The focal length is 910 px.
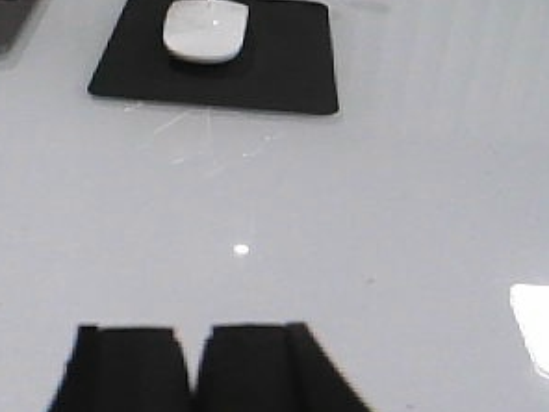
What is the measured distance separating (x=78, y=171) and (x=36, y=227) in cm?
5.8

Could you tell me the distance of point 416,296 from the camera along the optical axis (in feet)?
1.446

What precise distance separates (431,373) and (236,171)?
174 millimetres

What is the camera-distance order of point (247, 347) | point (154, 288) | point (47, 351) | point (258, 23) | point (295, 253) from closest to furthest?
point (247, 347)
point (47, 351)
point (154, 288)
point (295, 253)
point (258, 23)

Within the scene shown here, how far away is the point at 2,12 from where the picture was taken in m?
0.662

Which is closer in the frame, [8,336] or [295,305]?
[8,336]

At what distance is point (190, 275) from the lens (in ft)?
1.423

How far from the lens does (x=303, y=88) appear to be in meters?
0.616

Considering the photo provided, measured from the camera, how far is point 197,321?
0.406 metres

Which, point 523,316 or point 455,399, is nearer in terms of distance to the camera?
point 455,399

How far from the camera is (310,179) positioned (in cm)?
52.1

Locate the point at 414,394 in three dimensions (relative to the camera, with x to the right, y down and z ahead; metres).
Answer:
(0.056, 0.076, 0.385)

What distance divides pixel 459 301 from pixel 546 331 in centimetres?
3.9

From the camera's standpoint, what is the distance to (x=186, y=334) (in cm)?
39.9

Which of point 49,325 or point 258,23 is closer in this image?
point 49,325

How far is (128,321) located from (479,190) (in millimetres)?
227

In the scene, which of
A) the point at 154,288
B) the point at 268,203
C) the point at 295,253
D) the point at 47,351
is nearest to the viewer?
the point at 47,351

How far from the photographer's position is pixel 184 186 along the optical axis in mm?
500

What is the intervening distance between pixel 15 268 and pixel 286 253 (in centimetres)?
13.2

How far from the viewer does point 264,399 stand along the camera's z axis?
0.105 m

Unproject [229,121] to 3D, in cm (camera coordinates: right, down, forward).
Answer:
(-2.8, -5.3, 57.1)

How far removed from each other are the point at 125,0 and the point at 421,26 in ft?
0.789

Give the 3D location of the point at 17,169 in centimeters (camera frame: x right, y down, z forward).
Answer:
(-14.3, -2.0, 49.7)
